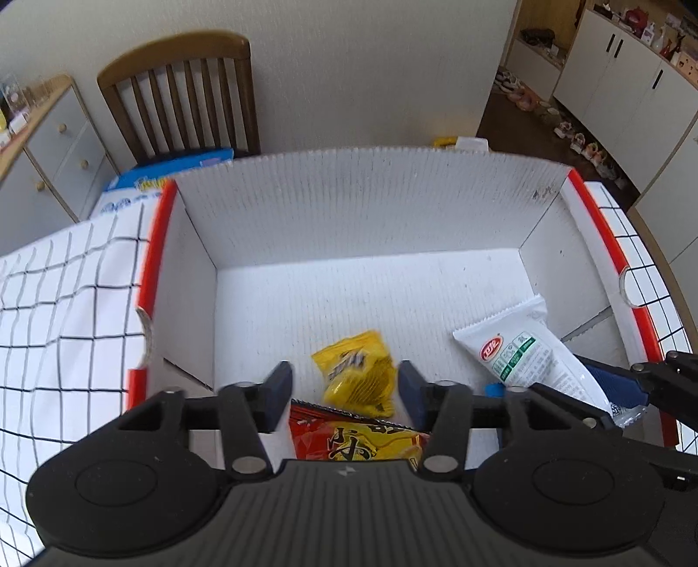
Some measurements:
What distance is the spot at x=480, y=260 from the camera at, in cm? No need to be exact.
The spot at x=480, y=260 lies at roughly 27 centimeters from the camera.
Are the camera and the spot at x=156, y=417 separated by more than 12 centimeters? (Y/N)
N
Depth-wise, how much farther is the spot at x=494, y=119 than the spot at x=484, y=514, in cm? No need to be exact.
The camera's distance to the spot at x=494, y=119 is greater than its distance to the spot at x=484, y=514 by 165 centimeters.
